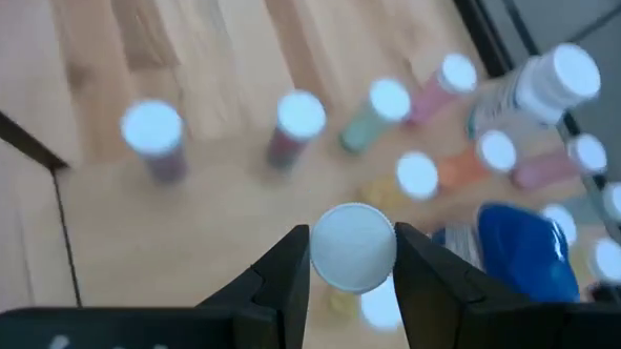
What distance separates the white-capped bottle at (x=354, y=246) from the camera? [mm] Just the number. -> 96
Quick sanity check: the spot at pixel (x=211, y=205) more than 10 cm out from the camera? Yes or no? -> Yes
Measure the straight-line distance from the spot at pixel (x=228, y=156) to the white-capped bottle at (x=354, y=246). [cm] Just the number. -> 15.7
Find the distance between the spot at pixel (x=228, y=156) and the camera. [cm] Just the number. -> 23.4
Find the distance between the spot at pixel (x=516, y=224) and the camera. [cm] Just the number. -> 17.4
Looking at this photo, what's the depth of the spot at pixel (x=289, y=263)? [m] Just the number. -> 0.080
